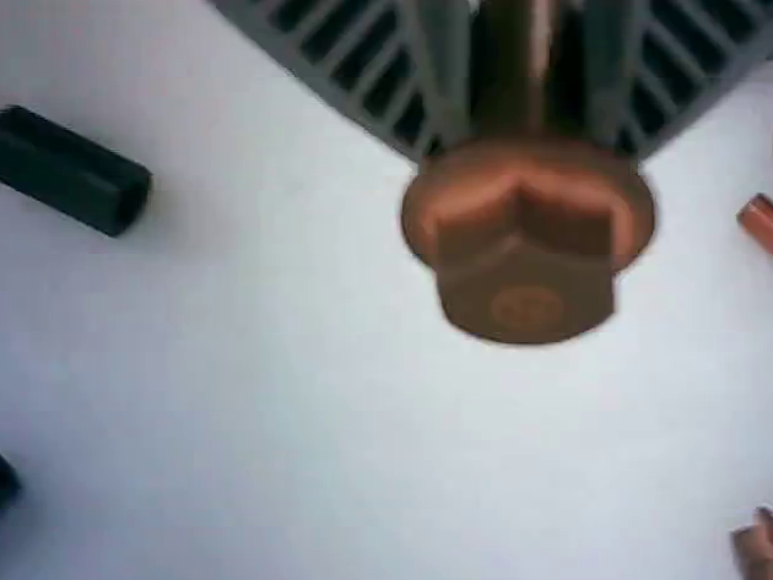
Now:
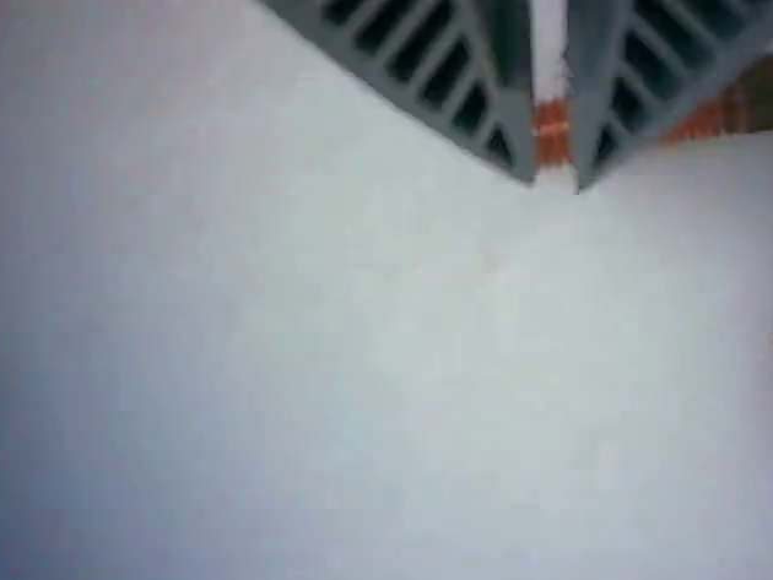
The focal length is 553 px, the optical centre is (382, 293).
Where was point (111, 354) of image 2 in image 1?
[182, 365]
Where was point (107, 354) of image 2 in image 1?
[179, 365]
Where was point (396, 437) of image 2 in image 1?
[367, 430]
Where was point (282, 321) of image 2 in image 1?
[296, 349]
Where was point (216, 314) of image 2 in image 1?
[250, 340]
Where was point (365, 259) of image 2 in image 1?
[353, 305]
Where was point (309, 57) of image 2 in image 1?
[315, 111]
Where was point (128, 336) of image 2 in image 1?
[192, 353]
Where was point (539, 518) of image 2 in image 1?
[444, 480]
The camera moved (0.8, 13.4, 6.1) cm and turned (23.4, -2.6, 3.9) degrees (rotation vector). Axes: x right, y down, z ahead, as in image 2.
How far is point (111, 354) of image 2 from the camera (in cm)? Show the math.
In image 1: (182, 365)
Lens distortion: small
With the camera's turn undone = (182, 365) rotated by (-23.4, 2.6, -3.9) degrees = (196, 635)
Parallax in y = 635 - 354 = 281 px
Pixels from centre = 635 - 293 = 342 px
Depth = (focal length · move down - pixels from centre · move ahead) / parallax = (553 · 13.4 - 342 · 6.1) / 281 = (7410.2 - 2086.2) / 281 = 5324 / 281 = 18.9 cm
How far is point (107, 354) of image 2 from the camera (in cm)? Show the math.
In image 1: (179, 365)
Lens distortion: small
With the camera's turn undone = (179, 365) rotated by (-23.4, 2.6, -3.9) degrees = (192, 635)
Parallax in y = 635 - 354 = 281 px
Pixels from centre = 635 - 293 = 342 px
Depth = (focal length · move down - pixels from centre · move ahead) / parallax = (553 · 13.4 - 342 · 6.1) / 281 = (7410.2 - 2086.2) / 281 = 5324 / 281 = 18.9 cm
